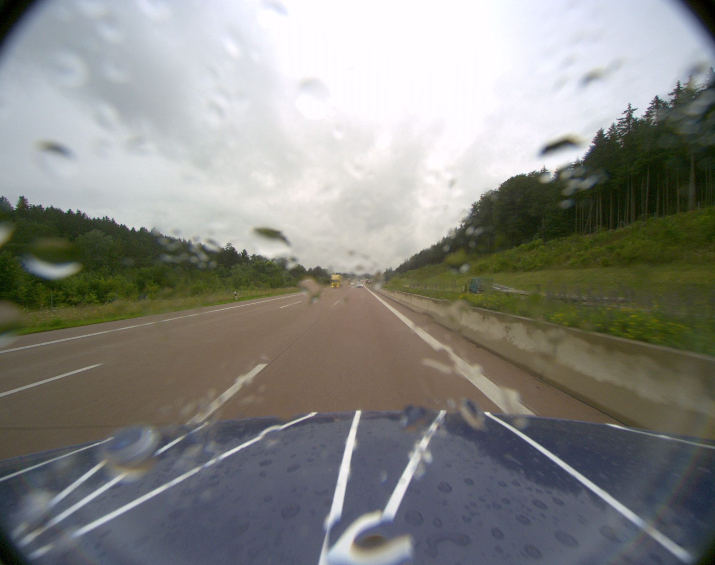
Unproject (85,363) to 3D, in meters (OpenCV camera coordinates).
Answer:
(-6.36, 1.81, 5.84)

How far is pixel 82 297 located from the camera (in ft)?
78.5

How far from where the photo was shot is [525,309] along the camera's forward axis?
6.73 metres

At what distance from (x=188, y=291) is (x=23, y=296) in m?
19.2

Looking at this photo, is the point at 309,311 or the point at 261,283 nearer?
the point at 309,311

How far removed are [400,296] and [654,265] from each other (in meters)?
30.4

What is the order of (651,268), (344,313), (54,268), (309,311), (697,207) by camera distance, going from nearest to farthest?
(344,313) < (309,311) < (54,268) < (651,268) < (697,207)

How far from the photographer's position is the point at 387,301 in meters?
20.9

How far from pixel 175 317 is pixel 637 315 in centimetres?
1744

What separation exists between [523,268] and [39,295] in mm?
69182

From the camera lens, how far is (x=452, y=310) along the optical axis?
7953 mm

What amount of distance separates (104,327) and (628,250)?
47.0 metres

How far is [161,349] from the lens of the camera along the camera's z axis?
691cm

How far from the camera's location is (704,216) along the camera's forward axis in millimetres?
27843

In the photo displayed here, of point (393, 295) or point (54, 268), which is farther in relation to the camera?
point (54, 268)

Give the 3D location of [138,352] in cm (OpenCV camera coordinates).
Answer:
(-587, 178, 669)

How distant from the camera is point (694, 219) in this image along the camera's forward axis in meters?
31.5

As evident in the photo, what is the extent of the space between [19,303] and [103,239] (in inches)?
2795

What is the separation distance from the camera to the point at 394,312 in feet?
43.2

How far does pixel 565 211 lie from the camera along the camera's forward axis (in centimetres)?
6382

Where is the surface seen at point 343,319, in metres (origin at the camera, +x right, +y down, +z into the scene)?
(-0.71, 1.56, 11.48)

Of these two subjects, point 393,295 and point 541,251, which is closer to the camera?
point 393,295

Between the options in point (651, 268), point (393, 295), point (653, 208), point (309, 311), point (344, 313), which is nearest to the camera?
point (344, 313)
